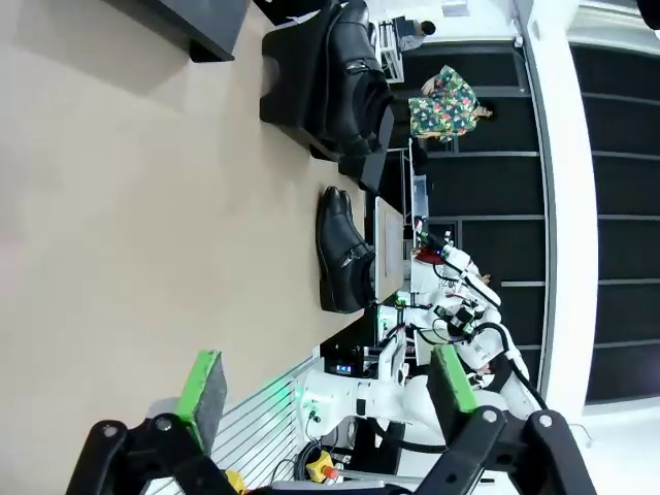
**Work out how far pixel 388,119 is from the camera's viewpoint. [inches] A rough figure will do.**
Approximately 39 inches.

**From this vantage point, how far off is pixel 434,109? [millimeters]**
Pixel 434,109 sits about 2877 millimeters away.

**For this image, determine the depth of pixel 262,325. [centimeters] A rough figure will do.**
Close to 54 centimeters.

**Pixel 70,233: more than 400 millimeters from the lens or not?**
no

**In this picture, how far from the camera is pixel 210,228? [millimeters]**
Maybe 420 millimeters.

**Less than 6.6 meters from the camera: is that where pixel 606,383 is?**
yes

